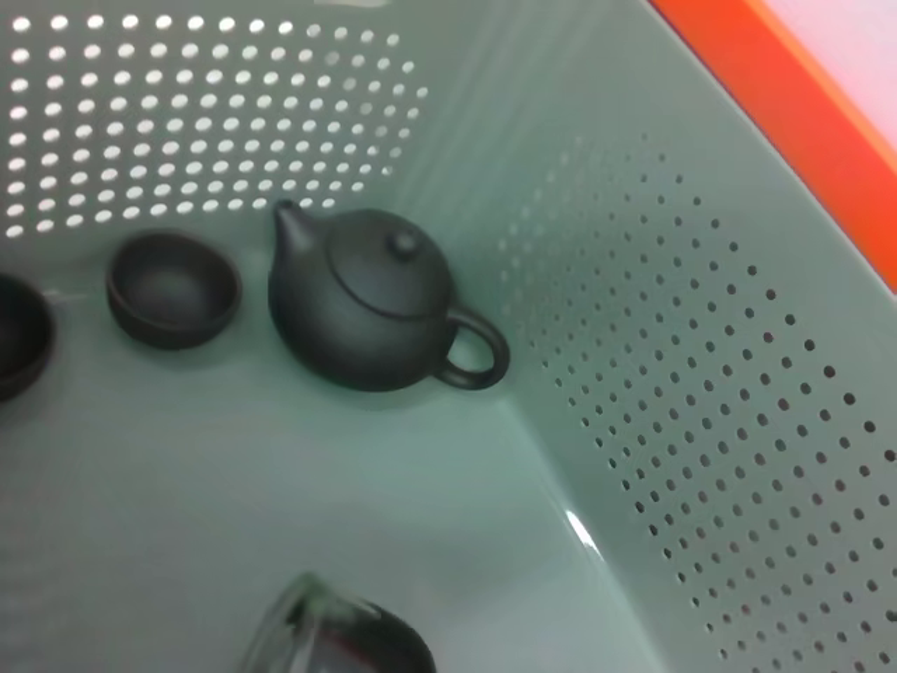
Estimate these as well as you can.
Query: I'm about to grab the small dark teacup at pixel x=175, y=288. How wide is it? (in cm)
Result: Around 4.9 cm across.
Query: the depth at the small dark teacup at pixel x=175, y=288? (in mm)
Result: I'd say 322 mm.
